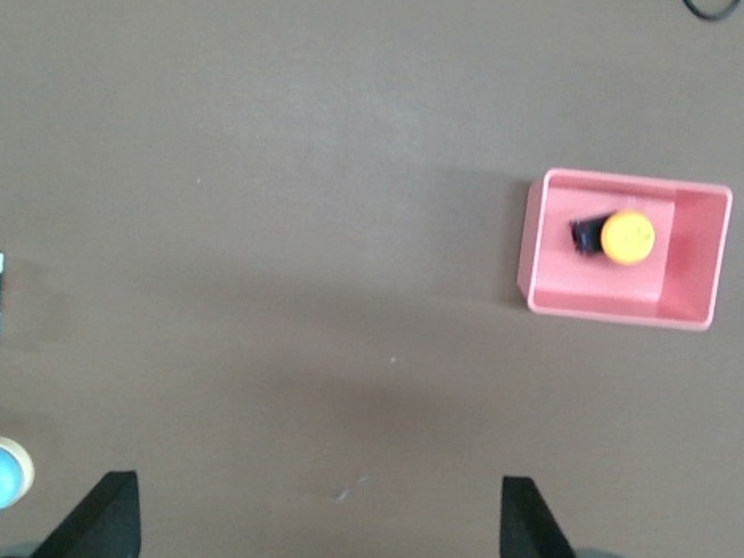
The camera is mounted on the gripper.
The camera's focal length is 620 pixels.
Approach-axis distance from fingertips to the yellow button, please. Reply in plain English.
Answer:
294 mm more.
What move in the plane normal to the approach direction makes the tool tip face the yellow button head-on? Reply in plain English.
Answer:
About 207 mm to the right and 51 mm up.
